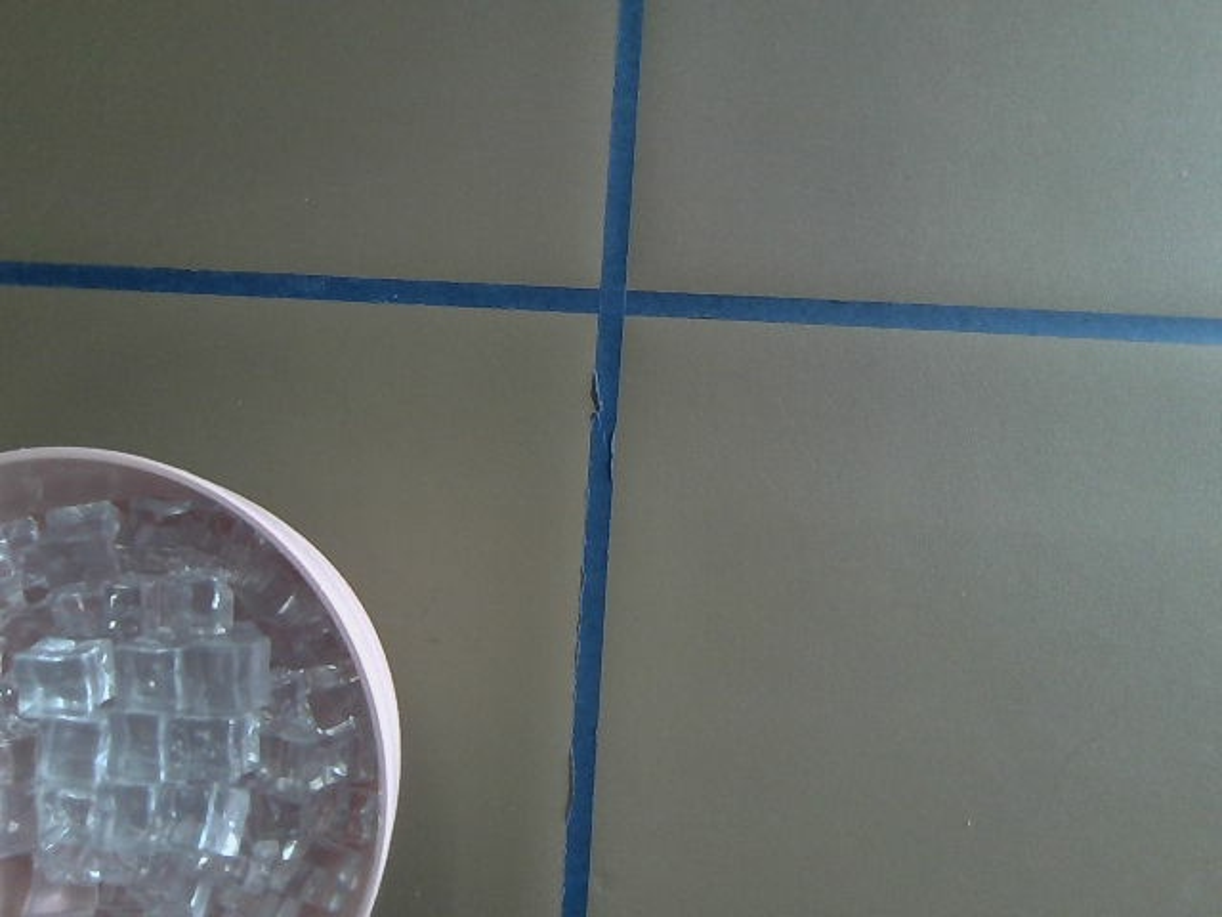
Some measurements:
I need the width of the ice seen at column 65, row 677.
Probably around 3.3 centimetres.
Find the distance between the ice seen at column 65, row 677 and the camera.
It's 30.0 centimetres away.
